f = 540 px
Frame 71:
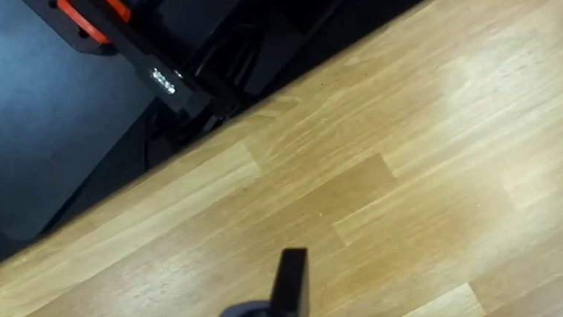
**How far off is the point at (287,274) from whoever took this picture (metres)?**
0.137 m

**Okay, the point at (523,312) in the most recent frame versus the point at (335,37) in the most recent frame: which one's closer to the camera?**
the point at (523,312) in the most recent frame

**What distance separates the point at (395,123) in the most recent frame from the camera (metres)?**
0.350 m

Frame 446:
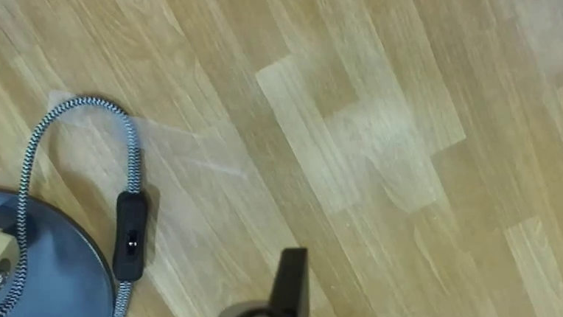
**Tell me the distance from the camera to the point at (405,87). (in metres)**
0.343 m

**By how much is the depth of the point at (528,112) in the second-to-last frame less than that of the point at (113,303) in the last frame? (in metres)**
0.056 m

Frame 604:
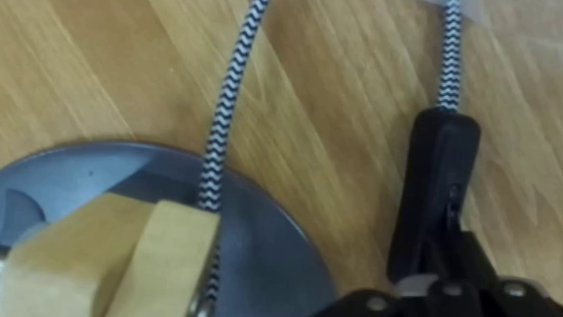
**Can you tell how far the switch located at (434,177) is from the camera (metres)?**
0.161 m

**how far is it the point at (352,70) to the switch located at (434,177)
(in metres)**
0.043 m

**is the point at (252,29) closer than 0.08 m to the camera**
no

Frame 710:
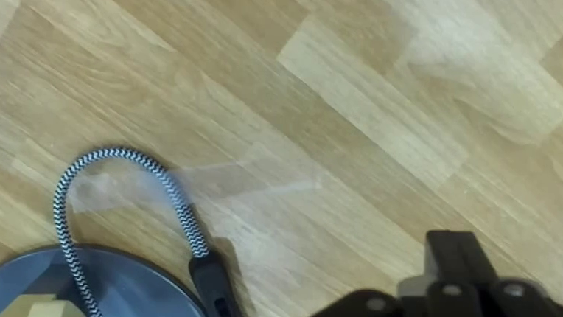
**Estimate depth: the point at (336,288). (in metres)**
0.298 m

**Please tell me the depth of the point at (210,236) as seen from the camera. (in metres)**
0.295 m

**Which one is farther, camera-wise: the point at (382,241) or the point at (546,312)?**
the point at (382,241)

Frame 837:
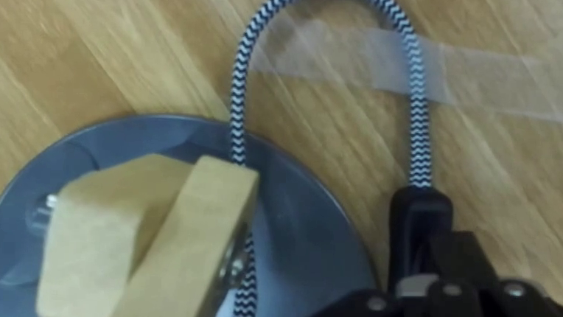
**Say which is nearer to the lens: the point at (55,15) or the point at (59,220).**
the point at (59,220)

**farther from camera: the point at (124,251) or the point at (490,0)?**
the point at (490,0)

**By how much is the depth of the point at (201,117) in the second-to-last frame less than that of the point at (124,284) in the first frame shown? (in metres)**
0.114 m

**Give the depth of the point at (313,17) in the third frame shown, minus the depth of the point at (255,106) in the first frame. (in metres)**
-0.196 m

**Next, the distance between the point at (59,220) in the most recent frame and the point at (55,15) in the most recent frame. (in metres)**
0.103 m

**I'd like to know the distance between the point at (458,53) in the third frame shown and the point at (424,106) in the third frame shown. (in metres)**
0.020 m

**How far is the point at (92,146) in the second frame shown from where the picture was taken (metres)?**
0.368 m

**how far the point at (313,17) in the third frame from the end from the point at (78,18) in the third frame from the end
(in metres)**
0.070 m

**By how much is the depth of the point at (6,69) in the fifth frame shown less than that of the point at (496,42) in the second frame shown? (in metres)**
0.136 m

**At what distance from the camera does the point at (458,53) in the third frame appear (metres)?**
0.164 m

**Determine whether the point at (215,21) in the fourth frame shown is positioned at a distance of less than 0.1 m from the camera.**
no

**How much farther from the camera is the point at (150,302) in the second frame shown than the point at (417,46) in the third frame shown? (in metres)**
0.223 m

